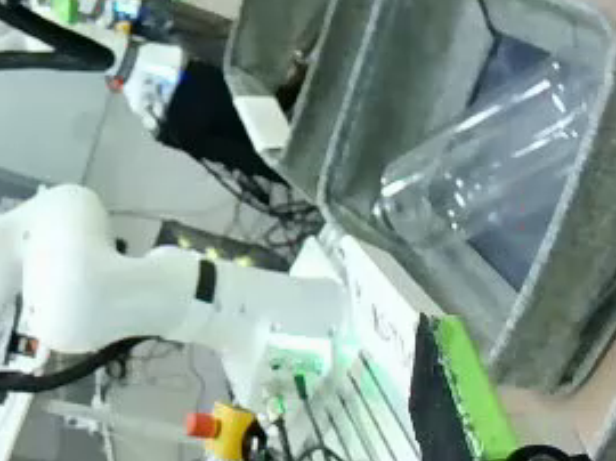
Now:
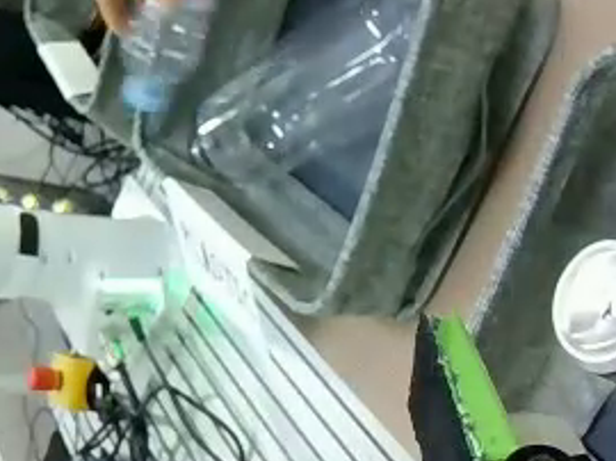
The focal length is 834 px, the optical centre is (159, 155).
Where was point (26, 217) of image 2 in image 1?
[205, 264]
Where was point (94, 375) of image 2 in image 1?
[252, 428]
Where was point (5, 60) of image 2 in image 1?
[201, 113]
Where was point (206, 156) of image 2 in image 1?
[387, 218]
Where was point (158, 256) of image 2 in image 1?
[330, 317]
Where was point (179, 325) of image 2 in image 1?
[342, 388]
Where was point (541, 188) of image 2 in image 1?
out of view
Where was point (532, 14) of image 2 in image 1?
out of view
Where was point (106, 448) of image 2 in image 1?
out of view
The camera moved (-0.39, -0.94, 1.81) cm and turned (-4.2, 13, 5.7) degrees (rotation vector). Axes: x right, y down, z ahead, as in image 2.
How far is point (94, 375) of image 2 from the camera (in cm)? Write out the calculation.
Match in image 1: (252, 428)
Lens distortion: too large to triangulate
Depth by eye ~ 110.8 cm
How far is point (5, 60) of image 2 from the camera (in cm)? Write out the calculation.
Match in image 1: (201, 113)
Lens distortion: small
Corrected for the turn = (201, 113) rotated by (4.2, -13, -5.7) degrees = (2, 56)
Disparity in y = 56 - 60 = -4 px, too small to triangulate
Depth by eye ~ 192.3 cm
